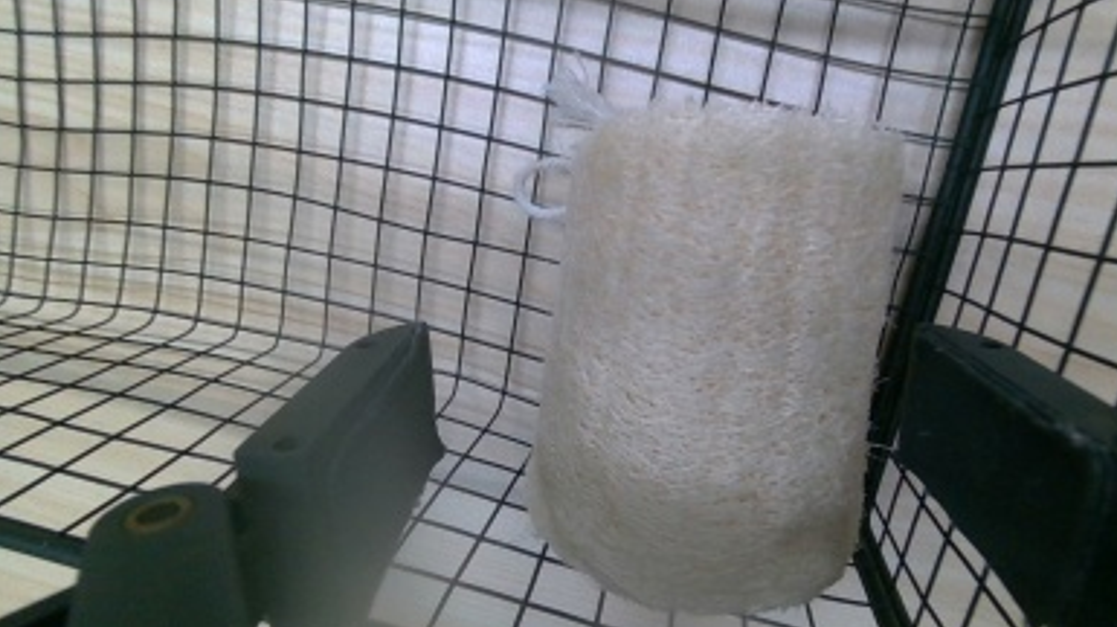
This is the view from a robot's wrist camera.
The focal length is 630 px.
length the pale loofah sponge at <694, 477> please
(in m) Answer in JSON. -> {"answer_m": 0.078}
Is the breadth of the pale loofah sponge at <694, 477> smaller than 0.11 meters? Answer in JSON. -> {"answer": true}
